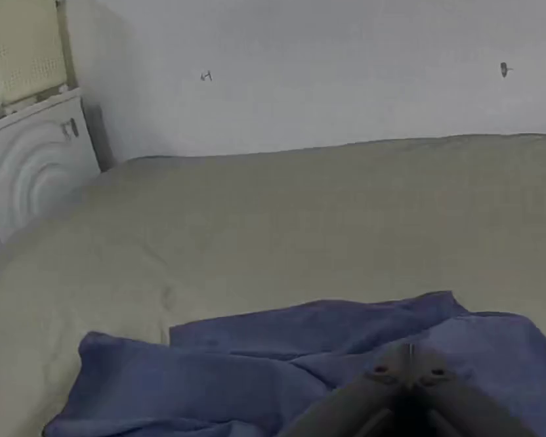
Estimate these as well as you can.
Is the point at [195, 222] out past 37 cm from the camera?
Yep.
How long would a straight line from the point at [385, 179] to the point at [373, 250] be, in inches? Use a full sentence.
A straight line from the point at [385, 179] to the point at [373, 250] would be 11.4 in long.
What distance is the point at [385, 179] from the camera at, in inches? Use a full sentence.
From the viewpoint of this photo, the point at [385, 179] is 30.5 in away.
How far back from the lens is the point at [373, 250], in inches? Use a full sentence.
The camera is separated from the point at [373, 250] by 21.0 in.
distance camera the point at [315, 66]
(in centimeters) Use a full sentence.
The point at [315, 66] appears at a camera distance of 108.4 cm.
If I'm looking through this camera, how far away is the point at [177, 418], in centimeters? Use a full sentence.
The camera is separated from the point at [177, 418] by 32.8 cm.
